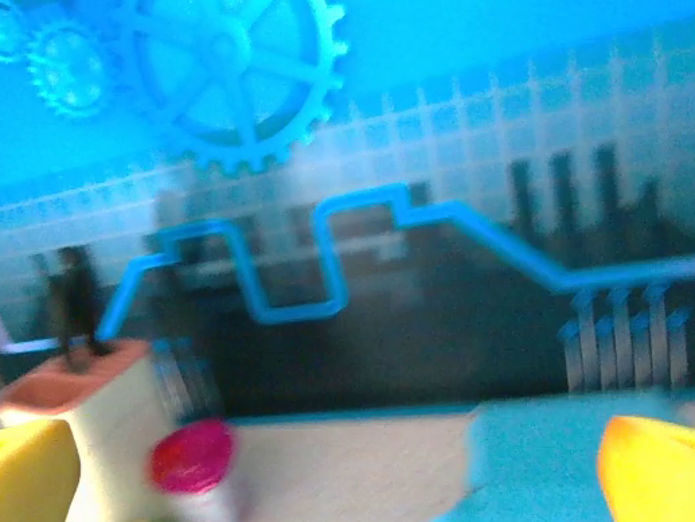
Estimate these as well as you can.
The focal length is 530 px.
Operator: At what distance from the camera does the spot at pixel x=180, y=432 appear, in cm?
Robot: 55.1 cm
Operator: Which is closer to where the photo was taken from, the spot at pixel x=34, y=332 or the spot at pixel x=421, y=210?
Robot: the spot at pixel x=421, y=210
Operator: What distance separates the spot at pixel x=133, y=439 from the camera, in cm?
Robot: 55.6 cm
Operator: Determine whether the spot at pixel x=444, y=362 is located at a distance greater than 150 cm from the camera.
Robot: no
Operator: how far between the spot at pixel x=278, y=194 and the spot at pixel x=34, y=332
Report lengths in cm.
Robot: 48.9 cm
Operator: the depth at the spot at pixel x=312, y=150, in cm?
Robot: 60.4 cm
